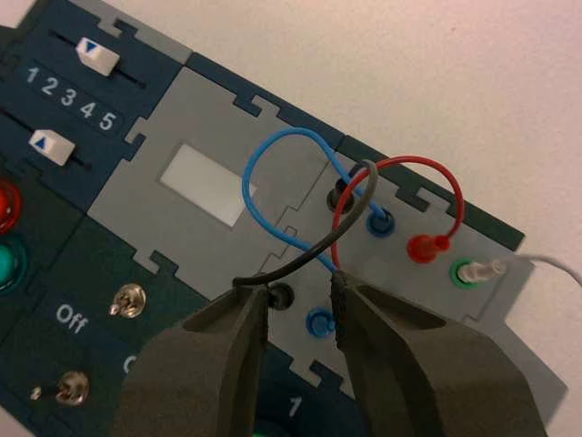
Seen from the camera, the surface at (376, 416) lies at a depth of 0.104 m.
Seen from the camera, the surface at (413, 210) lies at a depth of 0.193 m.
Seen from the camera, the surface at (280, 309) lies at a depth of 0.191 m.
Seen from the camera, the surface at (286, 45) lies at a depth of 0.307 m.
Seen from the camera, the surface at (64, 295) lies at a depth of 0.204 m.
Seen from the camera, the surface at (445, 349) lies at a depth of 0.079 m.
The range from the camera to the surface at (97, 81) is 0.219 m.
